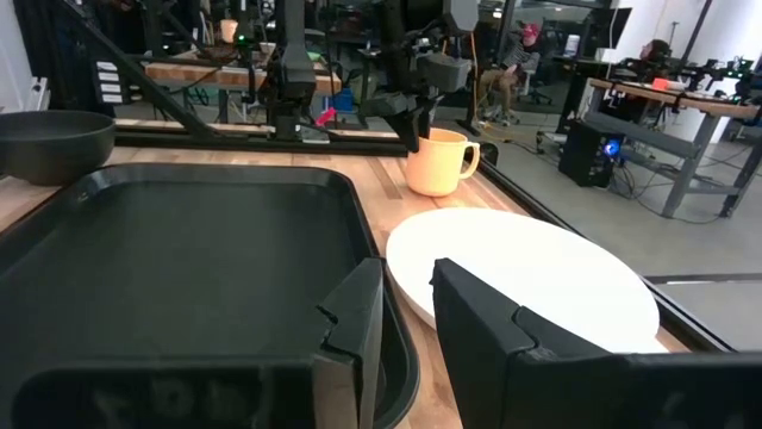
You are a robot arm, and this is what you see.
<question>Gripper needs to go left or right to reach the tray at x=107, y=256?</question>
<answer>Pretty sure it's left.</answer>
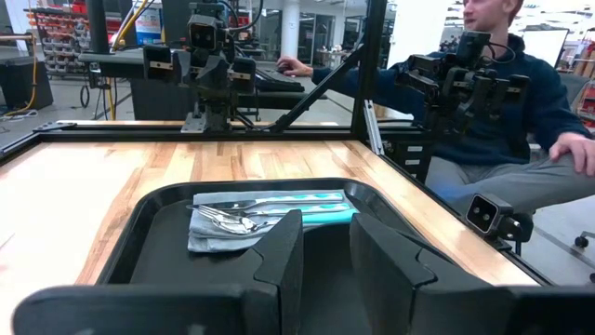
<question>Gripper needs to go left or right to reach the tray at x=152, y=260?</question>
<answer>Pretty sure it's left.</answer>
